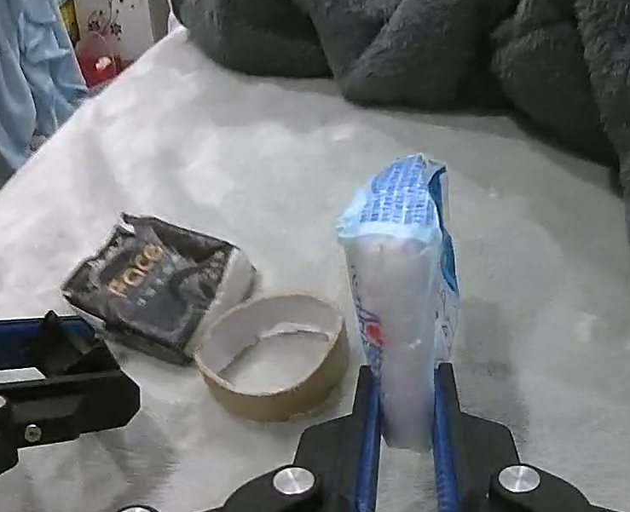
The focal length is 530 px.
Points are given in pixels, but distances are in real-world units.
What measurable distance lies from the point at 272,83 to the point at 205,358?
29.4 centimetres

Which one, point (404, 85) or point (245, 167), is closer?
point (245, 167)

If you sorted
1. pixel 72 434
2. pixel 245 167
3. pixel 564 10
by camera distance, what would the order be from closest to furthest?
pixel 72 434 → pixel 564 10 → pixel 245 167

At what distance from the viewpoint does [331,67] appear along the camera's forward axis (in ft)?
1.280

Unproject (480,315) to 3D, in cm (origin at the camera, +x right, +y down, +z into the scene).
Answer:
(6.6, 2.4, 20.3)

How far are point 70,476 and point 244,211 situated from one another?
0.526 feet

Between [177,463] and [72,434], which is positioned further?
[177,463]

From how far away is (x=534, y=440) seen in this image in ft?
0.508

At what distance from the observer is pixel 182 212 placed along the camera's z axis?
277 millimetres

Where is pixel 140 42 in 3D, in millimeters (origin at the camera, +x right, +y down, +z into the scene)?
(-623, -716, 1628)

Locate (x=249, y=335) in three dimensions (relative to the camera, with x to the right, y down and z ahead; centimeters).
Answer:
(-2.6, 3.1, 20.3)

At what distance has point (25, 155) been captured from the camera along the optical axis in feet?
3.760

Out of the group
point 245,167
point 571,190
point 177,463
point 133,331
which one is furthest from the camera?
point 245,167

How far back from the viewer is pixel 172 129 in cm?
36.2

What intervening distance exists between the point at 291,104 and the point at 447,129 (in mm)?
120

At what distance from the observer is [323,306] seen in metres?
0.196

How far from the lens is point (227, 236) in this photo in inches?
10.08

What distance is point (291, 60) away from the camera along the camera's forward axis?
41.4 centimetres

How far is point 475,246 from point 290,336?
0.323ft

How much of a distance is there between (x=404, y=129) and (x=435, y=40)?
0.208ft

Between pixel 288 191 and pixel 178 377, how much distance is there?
13.1cm

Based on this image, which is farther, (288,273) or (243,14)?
(243,14)

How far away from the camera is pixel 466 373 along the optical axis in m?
0.181
